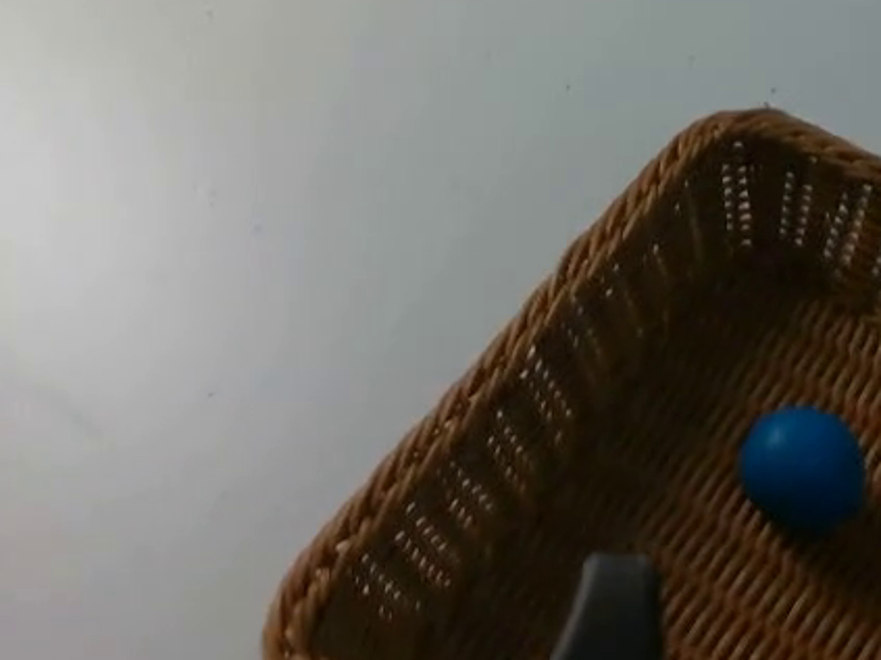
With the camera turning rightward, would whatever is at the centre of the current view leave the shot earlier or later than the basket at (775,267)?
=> earlier
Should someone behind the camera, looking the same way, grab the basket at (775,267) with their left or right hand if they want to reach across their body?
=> left
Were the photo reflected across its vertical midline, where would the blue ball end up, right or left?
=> left
